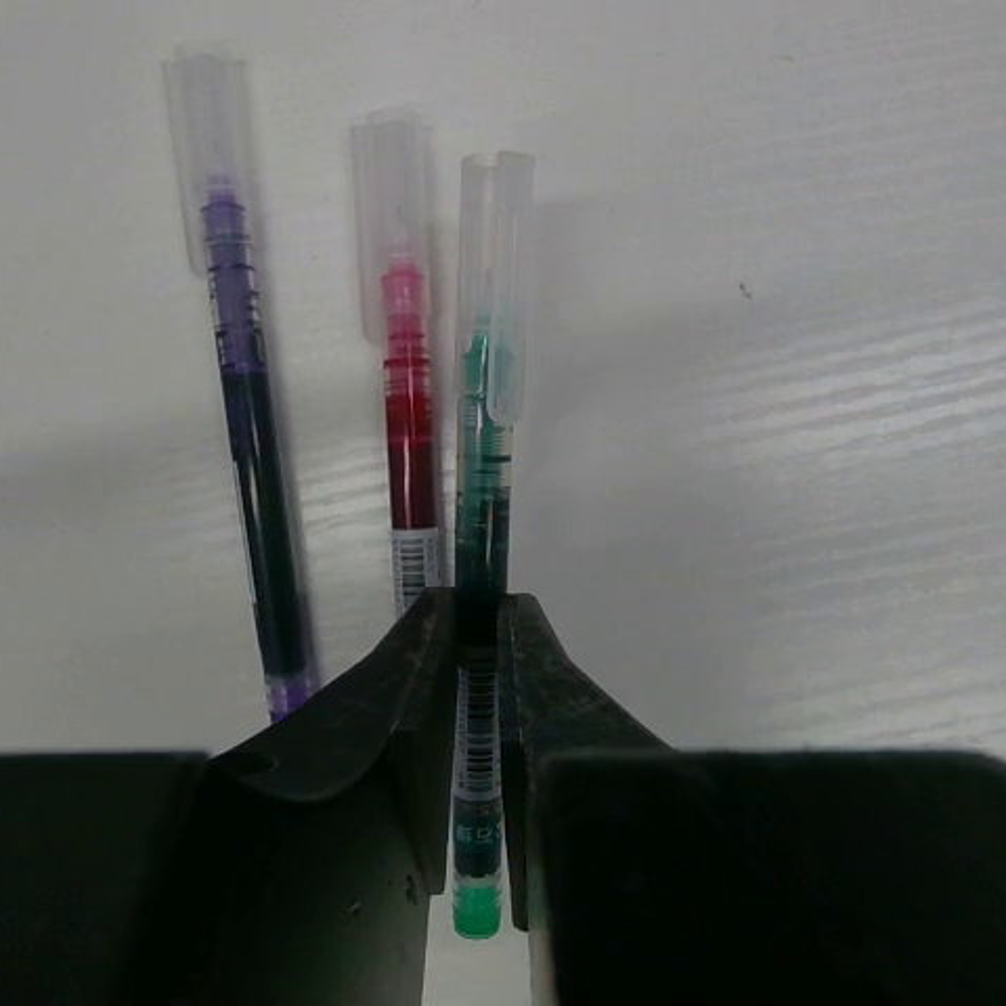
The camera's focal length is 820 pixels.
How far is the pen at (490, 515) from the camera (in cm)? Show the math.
Real span ≈ 15.0 cm
Edges: (485, 936), (496, 156)
Span in the image = √((496 − 485)² + (936 − 156)²) = 780 px
Depth = focal length × real span / span in the image = 820 × 15.0 / 780 = 15.8 cm
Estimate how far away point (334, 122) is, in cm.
16.5
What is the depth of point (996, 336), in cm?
16.1
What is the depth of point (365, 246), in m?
0.165
